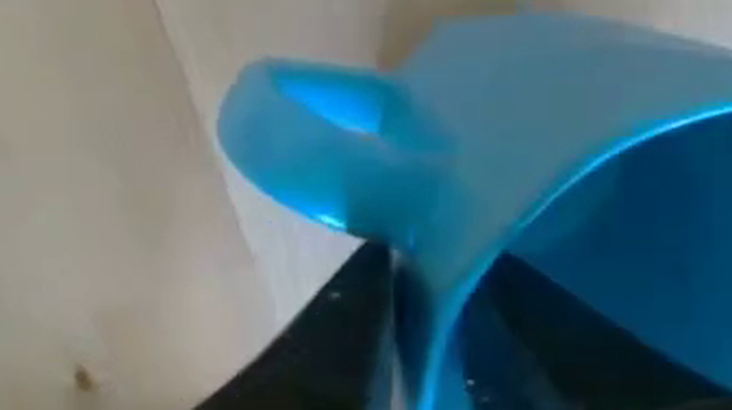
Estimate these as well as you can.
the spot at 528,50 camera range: 122 millimetres
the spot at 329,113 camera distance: 119 millimetres
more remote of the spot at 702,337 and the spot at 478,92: the spot at 702,337
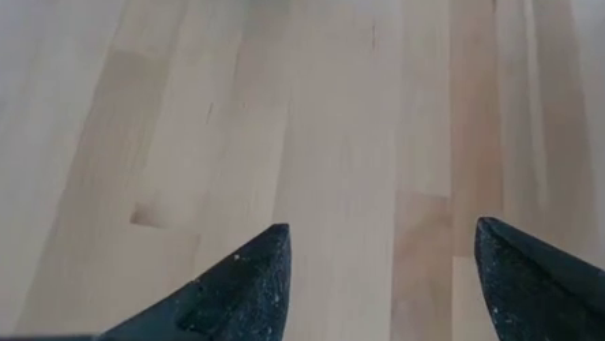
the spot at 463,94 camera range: 389 millimetres
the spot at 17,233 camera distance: 294 millimetres
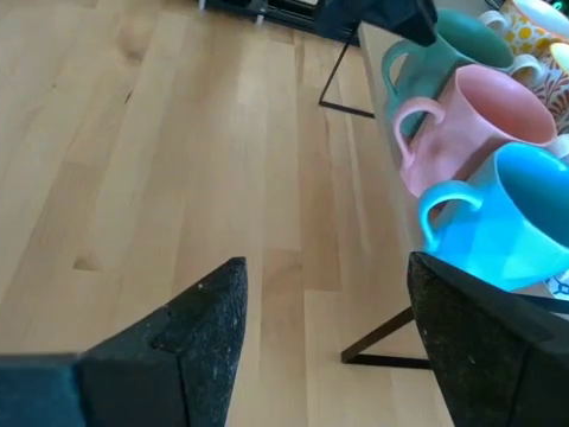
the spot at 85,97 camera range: 488 millimetres
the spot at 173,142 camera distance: 491 millimetres
